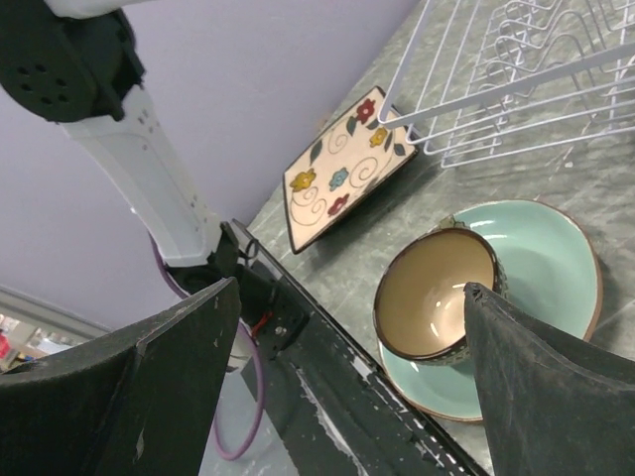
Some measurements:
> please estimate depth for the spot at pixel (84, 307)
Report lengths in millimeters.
807 millimeters
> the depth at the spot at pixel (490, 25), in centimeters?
56.1 centimeters
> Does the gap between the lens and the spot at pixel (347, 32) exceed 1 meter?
no
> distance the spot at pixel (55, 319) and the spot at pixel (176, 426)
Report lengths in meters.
0.776 meters
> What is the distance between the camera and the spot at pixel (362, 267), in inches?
20.1 inches
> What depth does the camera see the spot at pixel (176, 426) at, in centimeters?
10.5 centimeters
